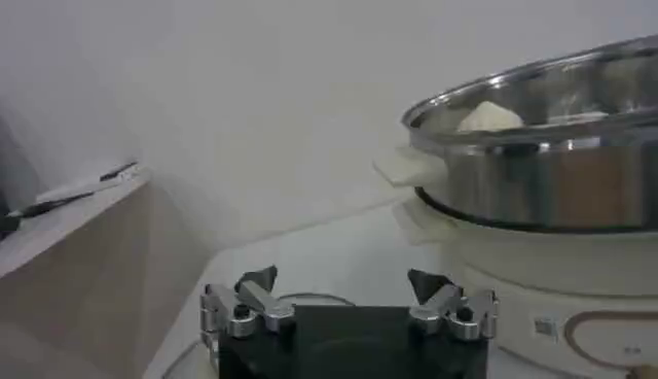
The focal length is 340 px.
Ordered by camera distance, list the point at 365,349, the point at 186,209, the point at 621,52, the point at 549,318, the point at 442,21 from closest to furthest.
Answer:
the point at 365,349 → the point at 549,318 → the point at 621,52 → the point at 442,21 → the point at 186,209

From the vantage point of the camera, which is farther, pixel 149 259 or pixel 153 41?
pixel 149 259

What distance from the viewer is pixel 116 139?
0.673m

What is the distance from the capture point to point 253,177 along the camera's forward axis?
0.697m

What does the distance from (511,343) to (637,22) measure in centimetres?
63.0

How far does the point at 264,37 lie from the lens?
23.74 inches

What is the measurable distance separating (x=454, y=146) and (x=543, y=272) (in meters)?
0.109

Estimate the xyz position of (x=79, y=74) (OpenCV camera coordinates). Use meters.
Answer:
(-0.464, -0.216, 0.631)

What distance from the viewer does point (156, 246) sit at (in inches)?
29.86

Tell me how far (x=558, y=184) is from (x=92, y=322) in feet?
3.306

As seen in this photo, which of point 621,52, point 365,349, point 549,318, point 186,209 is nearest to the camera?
point 365,349

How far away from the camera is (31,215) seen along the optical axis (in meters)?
0.564

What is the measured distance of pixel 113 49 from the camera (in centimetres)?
61.5

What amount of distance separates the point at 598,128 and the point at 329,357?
0.187m

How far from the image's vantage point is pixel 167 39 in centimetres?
60.7

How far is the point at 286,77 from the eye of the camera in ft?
2.055

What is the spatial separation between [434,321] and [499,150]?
0.471 ft

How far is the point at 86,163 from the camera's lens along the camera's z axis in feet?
2.267

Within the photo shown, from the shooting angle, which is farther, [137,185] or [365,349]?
[137,185]

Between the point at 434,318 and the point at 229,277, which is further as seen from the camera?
the point at 229,277

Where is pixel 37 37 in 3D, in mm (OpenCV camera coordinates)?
(-523, -275, 610)

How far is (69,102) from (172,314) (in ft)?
1.698

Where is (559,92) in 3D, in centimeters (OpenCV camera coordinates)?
(27.8, -11.7, 40.2)
